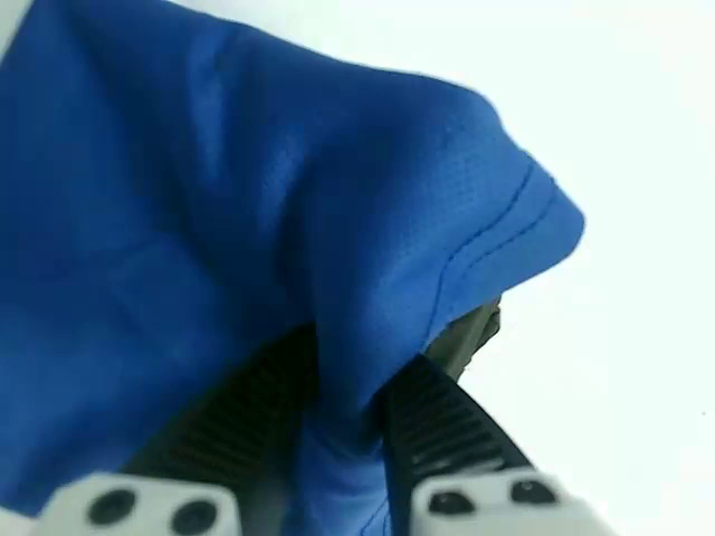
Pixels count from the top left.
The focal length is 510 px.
Which is further off, the point at (x=684, y=401) or the point at (x=333, y=158)? Answer in a sentence.
From the camera's viewpoint, the farther of the point at (x=684, y=401) and the point at (x=333, y=158) is the point at (x=684, y=401).
Which is the more distant of the point at (x=534, y=410) and the point at (x=365, y=386)? Answer in a sentence.
Out of the point at (x=534, y=410) and the point at (x=365, y=386), the one further from the camera is the point at (x=534, y=410).
what depth is the point at (x=283, y=197) at
In m, please. Answer in a sentence.
The point at (x=283, y=197) lies at roughly 0.124 m from the camera.
For this image, determine the depth of the point at (x=397, y=379). In m, please. Answer in a sentence.
From the viewpoint of this photo, the point at (x=397, y=379) is 0.110 m away.
What distance separates the point at (x=283, y=197) from the point at (x=397, y=379)? In m, please. Answer in a sentence.
Taking depth into account, the point at (x=283, y=197) and the point at (x=397, y=379) are 0.051 m apart.
Tell me the distance from the camera to the point at (x=382, y=380). In m, please. Answer in a sentence.
Seen from the camera, the point at (x=382, y=380) lies at a depth of 0.111 m.
If I drew a straight line from the point at (x=333, y=158) to the point at (x=382, y=380), how long would it be? In m, please. Reply in plain English.
Straight-line distance, the point at (x=333, y=158) to the point at (x=382, y=380): 0.051 m.
